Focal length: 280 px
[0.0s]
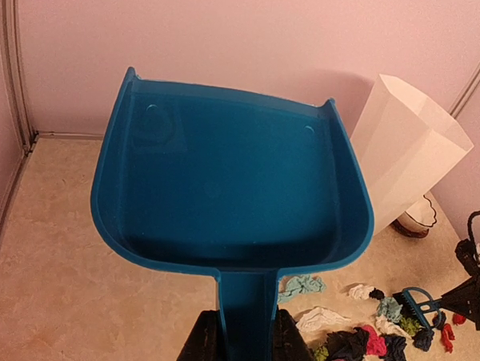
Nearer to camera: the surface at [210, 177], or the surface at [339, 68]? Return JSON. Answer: {"answer": "surface at [210, 177]"}
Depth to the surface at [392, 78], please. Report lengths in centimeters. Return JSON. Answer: {"answer_cm": 46.7}
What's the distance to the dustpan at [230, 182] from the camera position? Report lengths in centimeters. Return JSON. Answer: {"answer_cm": 12.8}
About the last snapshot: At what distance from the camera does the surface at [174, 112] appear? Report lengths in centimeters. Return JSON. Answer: {"answer_cm": 13.9}
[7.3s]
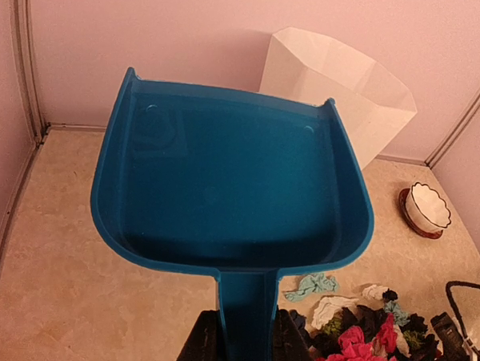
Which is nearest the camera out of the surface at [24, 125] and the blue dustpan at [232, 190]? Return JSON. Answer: {"answer": "blue dustpan at [232, 190]"}
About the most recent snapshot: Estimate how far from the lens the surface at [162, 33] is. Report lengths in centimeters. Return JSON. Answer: {"answer_cm": 44.4}
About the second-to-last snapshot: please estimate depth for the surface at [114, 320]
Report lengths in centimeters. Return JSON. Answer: {"answer_cm": 32.2}
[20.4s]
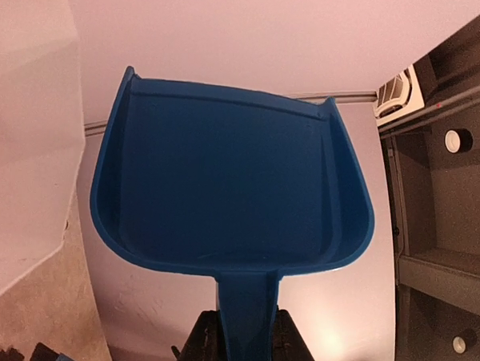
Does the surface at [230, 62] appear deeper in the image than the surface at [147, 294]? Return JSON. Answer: {"answer": false}
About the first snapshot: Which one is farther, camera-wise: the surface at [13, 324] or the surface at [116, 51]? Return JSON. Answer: {"answer": "surface at [116, 51]"}
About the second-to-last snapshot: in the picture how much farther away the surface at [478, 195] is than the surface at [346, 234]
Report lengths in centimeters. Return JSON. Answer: {"answer_cm": 56.3}
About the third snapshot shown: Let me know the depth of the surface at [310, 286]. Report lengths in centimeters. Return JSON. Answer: {"answer_cm": 78.5}
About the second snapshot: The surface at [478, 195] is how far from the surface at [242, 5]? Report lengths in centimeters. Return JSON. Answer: {"answer_cm": 87.9}
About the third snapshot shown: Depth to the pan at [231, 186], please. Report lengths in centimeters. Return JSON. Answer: {"answer_cm": 12.9}
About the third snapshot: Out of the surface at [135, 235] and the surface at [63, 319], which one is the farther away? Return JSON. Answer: {"answer": "surface at [63, 319]"}
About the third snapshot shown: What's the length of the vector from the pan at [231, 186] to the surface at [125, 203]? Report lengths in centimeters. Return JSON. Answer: {"answer_cm": 4.8}
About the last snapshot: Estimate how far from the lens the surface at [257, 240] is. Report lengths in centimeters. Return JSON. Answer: {"answer_cm": 12.1}
